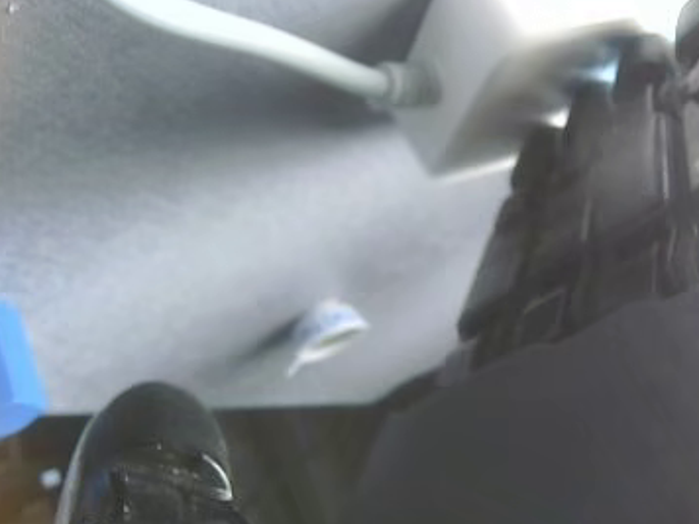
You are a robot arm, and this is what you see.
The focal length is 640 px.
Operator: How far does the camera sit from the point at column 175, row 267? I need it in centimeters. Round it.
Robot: Maybe 26cm.
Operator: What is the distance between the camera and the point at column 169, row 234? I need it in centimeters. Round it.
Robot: Roughly 24cm.
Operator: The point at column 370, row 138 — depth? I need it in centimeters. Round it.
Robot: Roughly 23cm from the viewpoint.
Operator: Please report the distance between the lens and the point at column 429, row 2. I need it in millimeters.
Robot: 168mm or so.
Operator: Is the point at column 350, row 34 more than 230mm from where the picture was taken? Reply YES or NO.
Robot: NO
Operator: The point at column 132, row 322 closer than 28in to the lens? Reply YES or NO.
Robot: YES
